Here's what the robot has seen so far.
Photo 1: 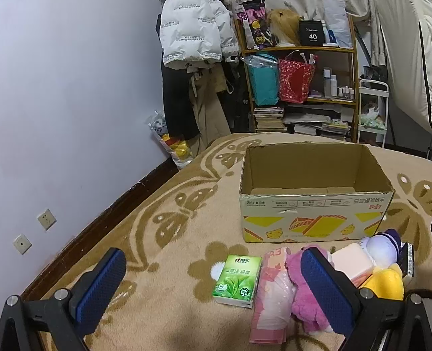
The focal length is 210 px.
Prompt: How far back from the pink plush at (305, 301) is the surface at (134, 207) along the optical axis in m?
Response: ~1.104 m

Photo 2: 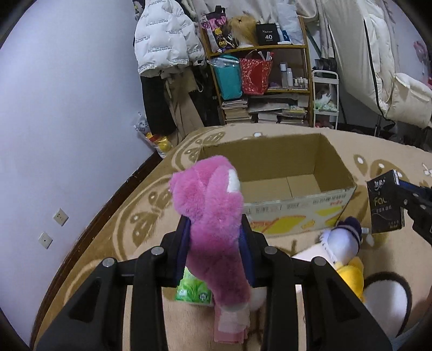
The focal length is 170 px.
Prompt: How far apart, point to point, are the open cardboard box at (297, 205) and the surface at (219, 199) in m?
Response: ~0.144 m

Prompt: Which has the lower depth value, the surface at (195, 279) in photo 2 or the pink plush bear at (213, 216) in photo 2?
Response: The pink plush bear at (213, 216) in photo 2

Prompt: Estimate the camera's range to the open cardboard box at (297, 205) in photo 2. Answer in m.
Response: ~0.196 m

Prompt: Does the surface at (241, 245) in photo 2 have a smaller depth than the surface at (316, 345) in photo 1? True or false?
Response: True

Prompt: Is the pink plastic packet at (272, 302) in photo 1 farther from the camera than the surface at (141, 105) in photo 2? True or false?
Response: False

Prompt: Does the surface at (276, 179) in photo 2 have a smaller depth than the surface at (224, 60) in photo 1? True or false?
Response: True

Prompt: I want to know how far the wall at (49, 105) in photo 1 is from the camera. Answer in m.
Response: ~0.743 m

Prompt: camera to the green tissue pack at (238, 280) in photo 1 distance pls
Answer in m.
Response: ~0.248 m

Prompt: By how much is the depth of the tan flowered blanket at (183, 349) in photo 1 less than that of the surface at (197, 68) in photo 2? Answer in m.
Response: 0.910 m

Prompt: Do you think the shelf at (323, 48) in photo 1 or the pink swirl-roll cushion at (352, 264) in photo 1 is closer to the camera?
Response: The pink swirl-roll cushion

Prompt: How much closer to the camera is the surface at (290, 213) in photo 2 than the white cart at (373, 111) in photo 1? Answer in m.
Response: 0.734 m

